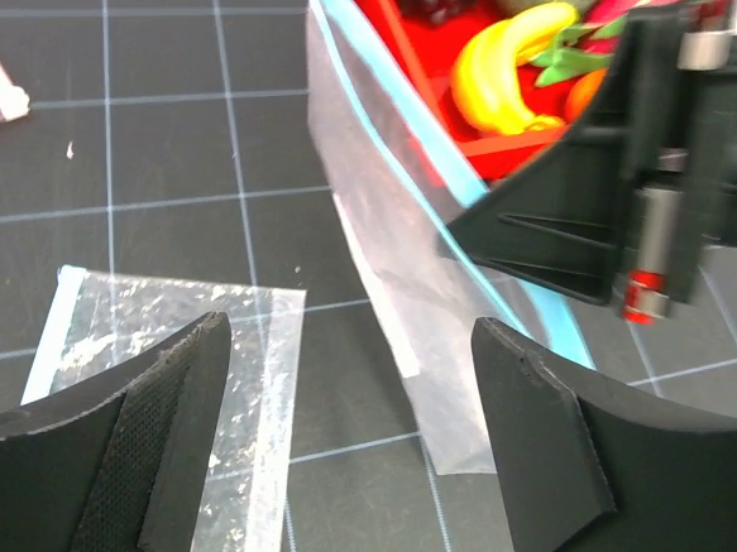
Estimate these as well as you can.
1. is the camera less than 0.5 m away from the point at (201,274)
yep
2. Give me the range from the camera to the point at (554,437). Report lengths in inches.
3.6 in
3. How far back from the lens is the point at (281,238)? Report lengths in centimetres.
40.9 cm
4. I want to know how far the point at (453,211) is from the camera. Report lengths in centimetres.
23.0 cm
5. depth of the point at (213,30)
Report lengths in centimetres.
48.0 cm
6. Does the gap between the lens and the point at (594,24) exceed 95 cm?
nope
